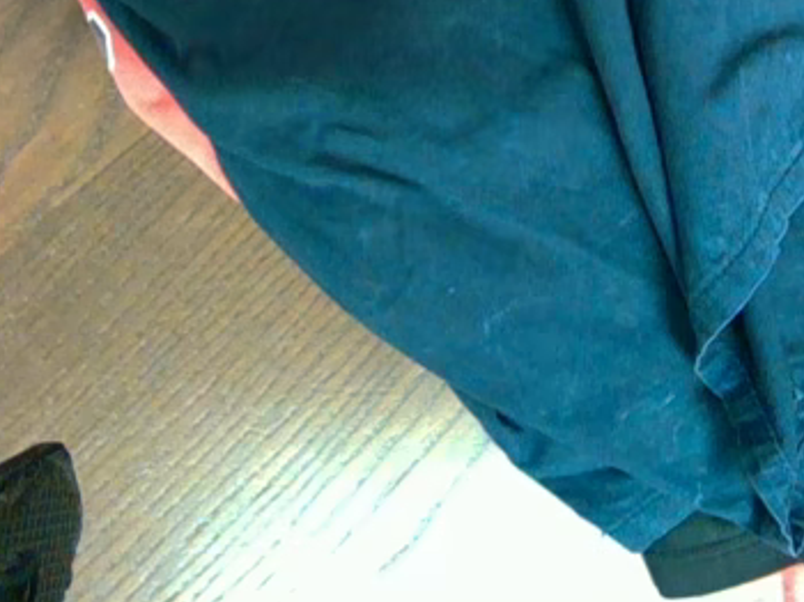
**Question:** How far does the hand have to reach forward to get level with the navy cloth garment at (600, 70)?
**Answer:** Estimated 14.5 centimetres.

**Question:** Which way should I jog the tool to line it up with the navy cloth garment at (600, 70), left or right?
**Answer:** Should be right.

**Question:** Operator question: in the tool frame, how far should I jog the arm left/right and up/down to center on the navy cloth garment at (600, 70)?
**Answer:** The gripper should go 4.6 centimetres right and 2.3 centimetres up.

